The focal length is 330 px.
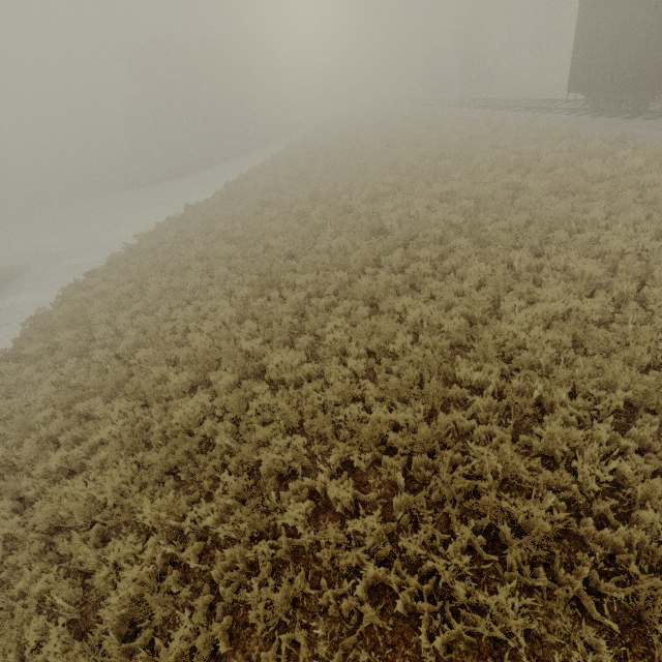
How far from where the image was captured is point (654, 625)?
3.09 m

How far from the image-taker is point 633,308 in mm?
6285

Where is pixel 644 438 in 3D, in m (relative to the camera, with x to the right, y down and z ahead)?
(4.21, 1.44, 4.44)

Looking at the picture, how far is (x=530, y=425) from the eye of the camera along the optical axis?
520 centimetres

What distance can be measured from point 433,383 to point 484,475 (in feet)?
5.08

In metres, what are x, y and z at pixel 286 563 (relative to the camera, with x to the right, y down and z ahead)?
(-0.61, 3.15, 4.50)

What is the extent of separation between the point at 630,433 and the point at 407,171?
16.4 m

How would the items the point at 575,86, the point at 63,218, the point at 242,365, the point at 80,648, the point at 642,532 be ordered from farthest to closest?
the point at 63,218, the point at 575,86, the point at 242,365, the point at 80,648, the point at 642,532

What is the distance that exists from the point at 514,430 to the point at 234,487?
447 centimetres

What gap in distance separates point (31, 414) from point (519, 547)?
10185 millimetres

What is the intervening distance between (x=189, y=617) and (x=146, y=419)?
4.10 metres

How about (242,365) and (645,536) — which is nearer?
(645,536)

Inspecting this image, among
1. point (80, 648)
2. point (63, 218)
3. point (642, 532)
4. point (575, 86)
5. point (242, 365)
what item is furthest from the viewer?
point (63, 218)

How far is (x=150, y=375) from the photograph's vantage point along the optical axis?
8141mm

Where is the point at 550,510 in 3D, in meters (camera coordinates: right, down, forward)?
(2.81, 2.30, 4.23)

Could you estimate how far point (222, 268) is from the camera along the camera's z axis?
12.4m

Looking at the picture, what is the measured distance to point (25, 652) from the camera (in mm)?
4094

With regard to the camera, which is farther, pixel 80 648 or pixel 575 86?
pixel 575 86

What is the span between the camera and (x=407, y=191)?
585 inches

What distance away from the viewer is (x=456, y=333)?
691cm

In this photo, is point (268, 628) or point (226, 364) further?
point (226, 364)

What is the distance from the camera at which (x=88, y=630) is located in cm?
421
